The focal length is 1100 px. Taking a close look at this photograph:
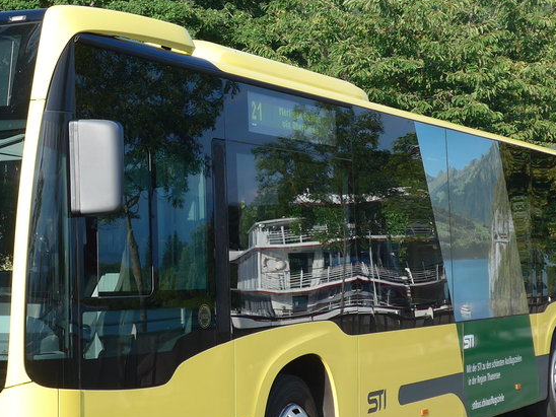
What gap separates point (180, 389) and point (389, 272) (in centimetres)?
337

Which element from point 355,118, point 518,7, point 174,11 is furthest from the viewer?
point 174,11

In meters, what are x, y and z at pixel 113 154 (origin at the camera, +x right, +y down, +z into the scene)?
(-0.84, -0.27, 5.54)

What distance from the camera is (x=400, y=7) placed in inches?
791

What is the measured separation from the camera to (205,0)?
3099 cm

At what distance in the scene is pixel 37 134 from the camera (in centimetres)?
567

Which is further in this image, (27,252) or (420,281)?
(420,281)

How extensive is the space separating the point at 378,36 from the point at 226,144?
1326 centimetres

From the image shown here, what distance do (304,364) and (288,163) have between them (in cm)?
148

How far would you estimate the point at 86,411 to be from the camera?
18.8 ft

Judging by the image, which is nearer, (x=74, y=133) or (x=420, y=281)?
(x=74, y=133)

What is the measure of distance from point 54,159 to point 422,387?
5.20 m

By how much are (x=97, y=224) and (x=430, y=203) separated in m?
5.17

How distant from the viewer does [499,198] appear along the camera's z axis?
476 inches

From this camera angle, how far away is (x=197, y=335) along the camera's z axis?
6.71 meters

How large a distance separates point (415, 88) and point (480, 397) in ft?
33.1

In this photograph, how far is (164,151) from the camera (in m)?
6.64

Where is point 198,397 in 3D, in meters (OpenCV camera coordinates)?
(-0.48, 1.14, 6.67)

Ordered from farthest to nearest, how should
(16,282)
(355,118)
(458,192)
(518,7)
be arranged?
(518,7) > (458,192) > (355,118) > (16,282)

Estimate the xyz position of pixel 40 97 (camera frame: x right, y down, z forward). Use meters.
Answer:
(-1.25, -0.58, 5.71)

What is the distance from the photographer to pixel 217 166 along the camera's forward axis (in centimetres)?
720

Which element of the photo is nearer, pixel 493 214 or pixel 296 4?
pixel 493 214

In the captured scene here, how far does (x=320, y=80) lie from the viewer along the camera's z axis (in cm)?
910
